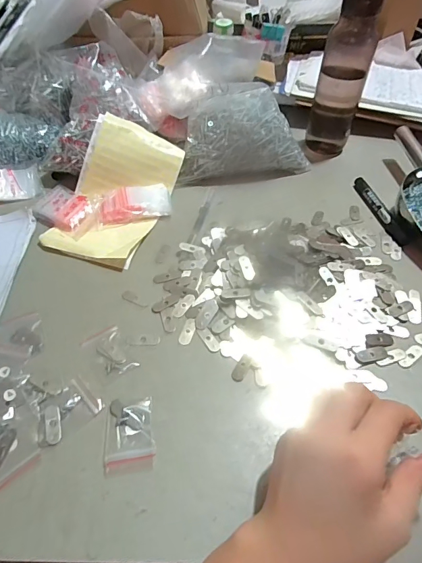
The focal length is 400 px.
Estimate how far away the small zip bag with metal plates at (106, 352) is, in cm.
38.8
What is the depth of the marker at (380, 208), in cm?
54.1
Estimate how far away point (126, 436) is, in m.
0.326
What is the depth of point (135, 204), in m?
0.532
